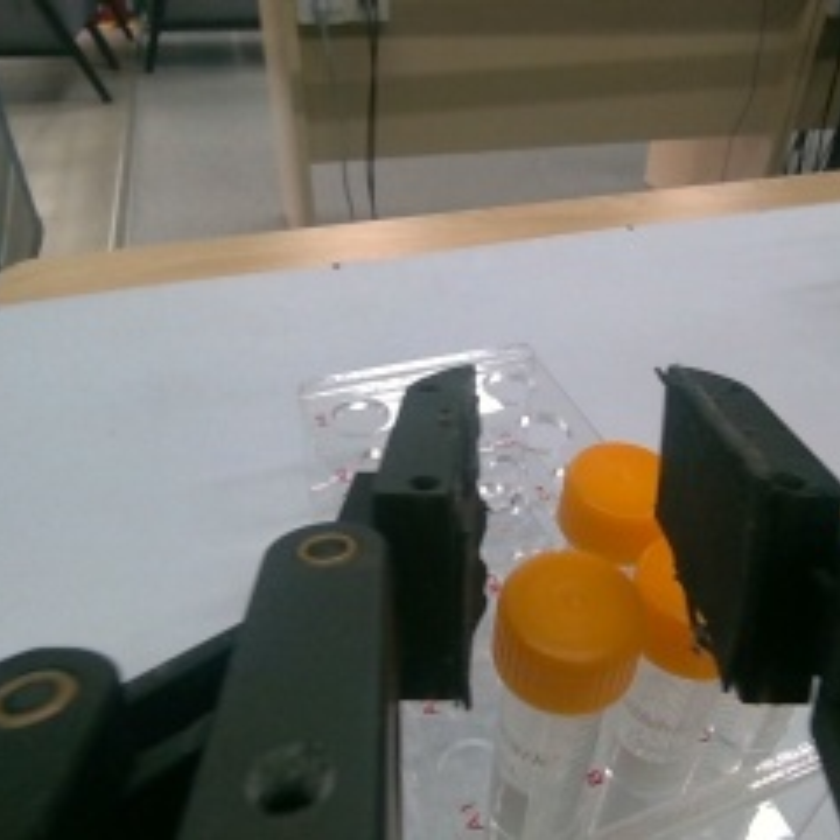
[request] I want to know how far the orange cap seen at (568, 621) is from the camera. (Unit: inches) Round it. Just the number.
[reply] 4
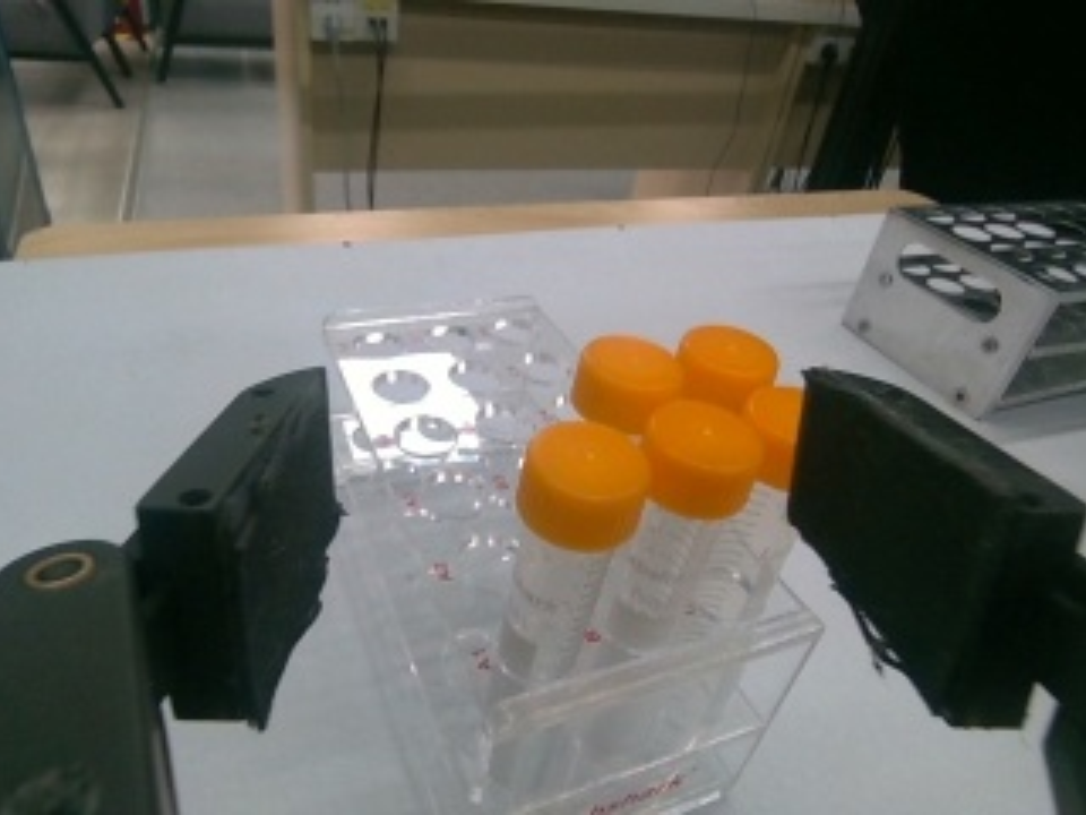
[request] I want to know how far the orange-capped tube seen at (626, 378) is from the camera. (Unit: inches) Round it. Just the number.
[reply] 6
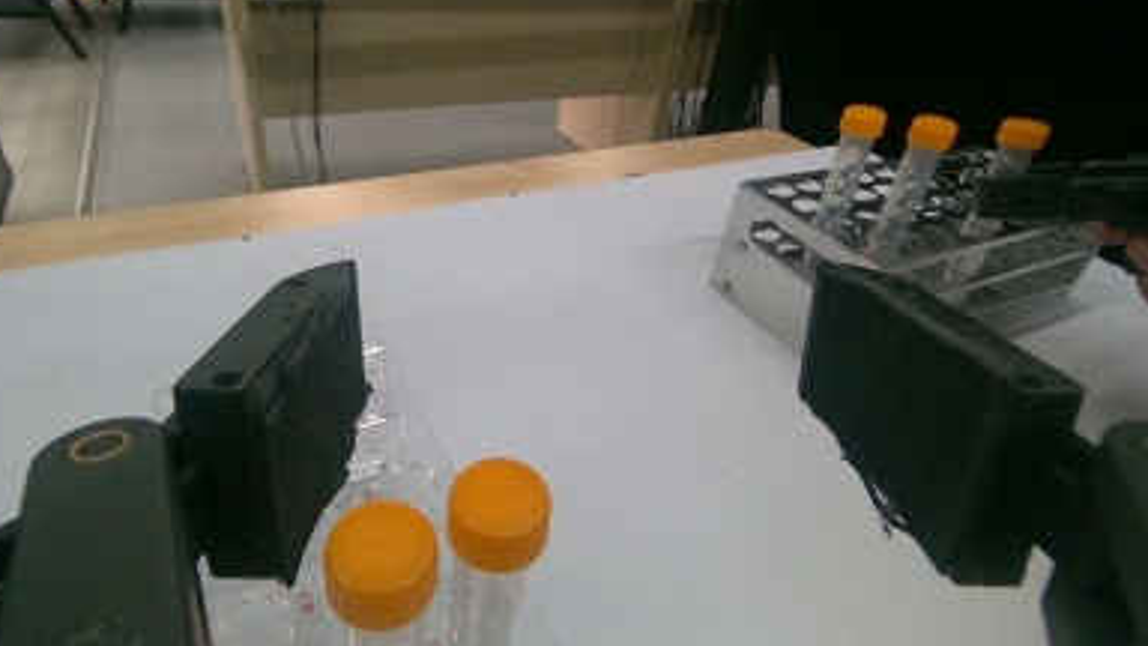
[request] I want to know how far the orange cap seen at (500, 497) is from the camera. (Unit: inches) Round it. Just the number.
[reply] 5
